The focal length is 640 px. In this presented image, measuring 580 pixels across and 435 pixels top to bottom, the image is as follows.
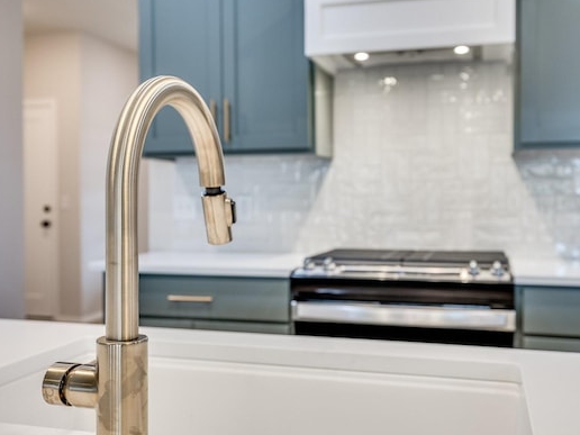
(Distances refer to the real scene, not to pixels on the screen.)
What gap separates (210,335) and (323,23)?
173 centimetres

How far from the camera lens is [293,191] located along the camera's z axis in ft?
10.6

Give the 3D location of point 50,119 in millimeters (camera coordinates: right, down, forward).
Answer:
(-2130, -869, 5689)

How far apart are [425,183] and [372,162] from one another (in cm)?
28

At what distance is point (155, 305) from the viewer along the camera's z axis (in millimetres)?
2768

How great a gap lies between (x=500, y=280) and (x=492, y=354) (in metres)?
1.29

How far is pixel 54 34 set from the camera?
5.64 metres

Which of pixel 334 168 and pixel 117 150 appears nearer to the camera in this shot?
pixel 117 150

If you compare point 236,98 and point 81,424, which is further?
point 236,98

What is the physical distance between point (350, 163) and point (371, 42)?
0.73m

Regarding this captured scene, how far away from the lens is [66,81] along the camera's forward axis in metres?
5.60

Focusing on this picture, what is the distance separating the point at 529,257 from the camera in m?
2.91

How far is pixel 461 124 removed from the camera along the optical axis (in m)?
2.99

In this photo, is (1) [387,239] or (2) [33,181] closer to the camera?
(1) [387,239]

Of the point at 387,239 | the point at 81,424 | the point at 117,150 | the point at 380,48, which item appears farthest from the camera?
the point at 387,239

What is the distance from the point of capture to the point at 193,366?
1.20m

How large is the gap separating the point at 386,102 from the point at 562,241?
1042 millimetres

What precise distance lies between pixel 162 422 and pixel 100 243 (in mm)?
5017

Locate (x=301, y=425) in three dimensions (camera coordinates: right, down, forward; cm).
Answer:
(2, 36, 112)

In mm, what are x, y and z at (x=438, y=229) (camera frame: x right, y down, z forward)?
(710, 59, 3033)

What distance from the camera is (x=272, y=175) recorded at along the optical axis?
326cm

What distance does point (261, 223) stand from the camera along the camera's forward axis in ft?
10.8

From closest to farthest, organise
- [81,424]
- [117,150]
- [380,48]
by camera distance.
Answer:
[117,150] < [81,424] < [380,48]
